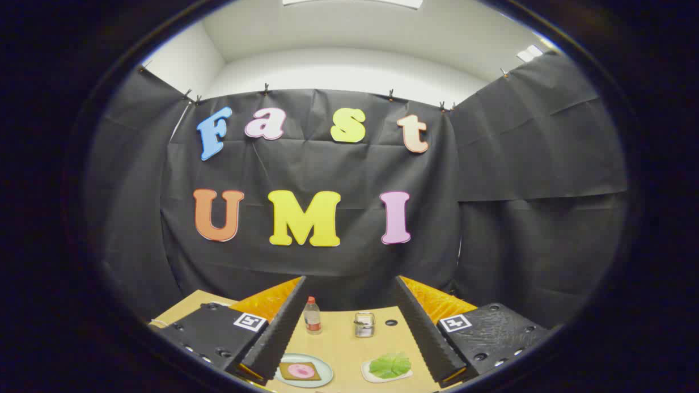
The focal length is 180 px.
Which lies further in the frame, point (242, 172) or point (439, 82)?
point (439, 82)

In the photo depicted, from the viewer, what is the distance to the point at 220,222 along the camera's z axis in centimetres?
77.9

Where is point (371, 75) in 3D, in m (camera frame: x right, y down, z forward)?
(0.148, -0.998, 1.018)

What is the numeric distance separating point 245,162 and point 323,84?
74.9 centimetres

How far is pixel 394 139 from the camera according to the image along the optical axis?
0.974m

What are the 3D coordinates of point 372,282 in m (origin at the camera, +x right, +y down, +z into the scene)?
(0.120, 0.523, 0.869)

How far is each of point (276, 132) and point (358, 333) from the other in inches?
45.13

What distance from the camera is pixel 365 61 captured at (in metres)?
1.021

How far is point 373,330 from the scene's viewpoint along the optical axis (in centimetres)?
50.0

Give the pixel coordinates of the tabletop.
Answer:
(344, 344)

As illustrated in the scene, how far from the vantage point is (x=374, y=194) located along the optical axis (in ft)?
3.043

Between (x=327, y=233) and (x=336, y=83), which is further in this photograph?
(x=336, y=83)

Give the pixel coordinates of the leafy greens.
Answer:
[390,364]

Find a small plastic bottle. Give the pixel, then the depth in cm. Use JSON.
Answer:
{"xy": [312, 315], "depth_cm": 48.5}

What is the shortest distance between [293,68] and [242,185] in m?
1.023

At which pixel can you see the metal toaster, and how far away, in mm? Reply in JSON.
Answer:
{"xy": [364, 324], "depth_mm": 523}

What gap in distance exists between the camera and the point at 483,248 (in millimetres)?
722

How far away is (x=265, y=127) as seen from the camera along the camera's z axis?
0.878 m

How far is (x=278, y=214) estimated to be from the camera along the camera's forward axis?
0.849 meters

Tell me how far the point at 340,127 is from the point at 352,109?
6.79 inches

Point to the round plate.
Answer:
(325,379)
